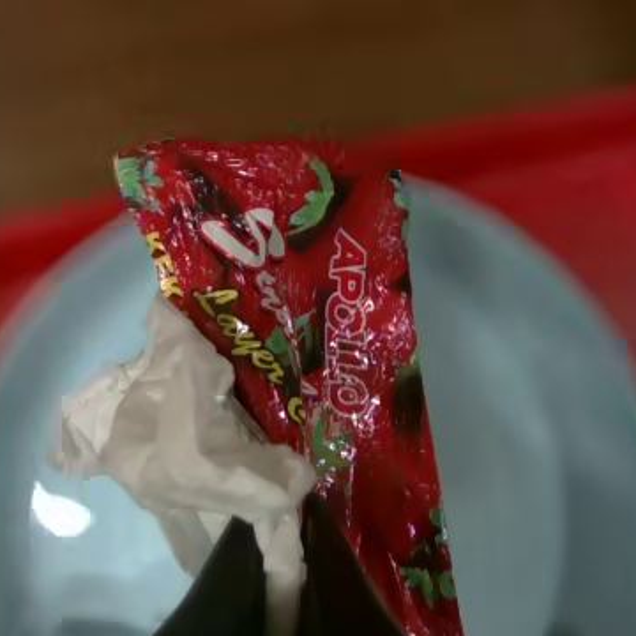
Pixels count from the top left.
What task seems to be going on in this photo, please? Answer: The gripper seems to be picking up or putting down a crumpled white tissue-like item at the plate.
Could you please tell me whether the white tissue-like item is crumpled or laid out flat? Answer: The white tissue-like item is crumpled.
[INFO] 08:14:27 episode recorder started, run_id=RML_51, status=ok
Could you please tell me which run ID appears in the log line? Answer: The run ID in the log line is RML_51.
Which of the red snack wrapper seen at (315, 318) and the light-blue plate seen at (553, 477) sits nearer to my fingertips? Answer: red snack wrapper
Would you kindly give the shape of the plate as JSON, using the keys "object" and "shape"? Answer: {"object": "plate", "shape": "round"}
